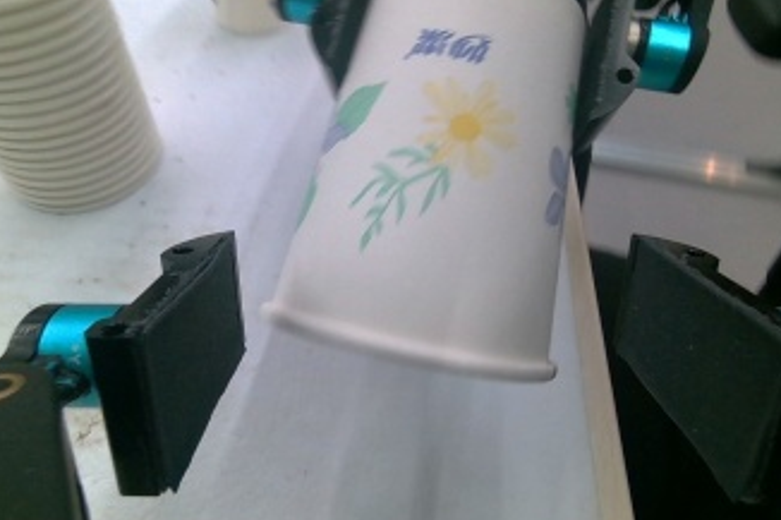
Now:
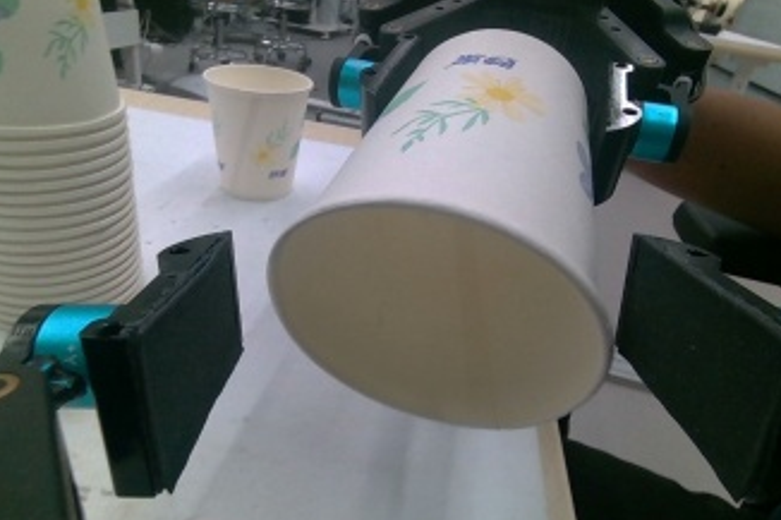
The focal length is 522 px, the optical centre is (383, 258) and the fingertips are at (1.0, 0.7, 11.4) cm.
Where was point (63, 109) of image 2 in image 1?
out of view
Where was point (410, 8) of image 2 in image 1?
out of view
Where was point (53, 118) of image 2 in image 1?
out of view
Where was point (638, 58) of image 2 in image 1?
out of view
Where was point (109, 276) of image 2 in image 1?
[126, 148]
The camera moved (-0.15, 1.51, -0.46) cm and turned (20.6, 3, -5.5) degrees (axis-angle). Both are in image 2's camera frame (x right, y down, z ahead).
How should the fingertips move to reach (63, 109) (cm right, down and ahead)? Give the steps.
Same point in image 1: out of view, so can't triangulate
Depth by eye ≈ 19.6 cm
Right of the camera ≈ -12.2 cm
Down from the camera ≈ -5.7 cm
From the fingertips = (right, down, depth) - fingertips = (-12.2, -5.7, 19.6) - (1.0, 0.7, 11.4) = (-13.2, -6.4, 8.2) cm
Between the fingers? no
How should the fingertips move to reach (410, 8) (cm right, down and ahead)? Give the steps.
Same point in image 1: out of view, so can't triangulate
Depth by eye ≈ 18.7 cm
Right of the camera = (x - centre x) · depth / focal length = (410 - 383) · 18.7 / 522 = 1.0 cm
Down from the camera = (y - centre y) · depth / focal length = (8 - 258) · 18.7 / 522 = -9.0 cm
From the fingertips = (right, down, depth) - fingertips = (1.0, -9.0, 18.7) - (1.0, 0.7, 11.4) = (0.0, -9.7, 7.3) cm
Between the fingers? no
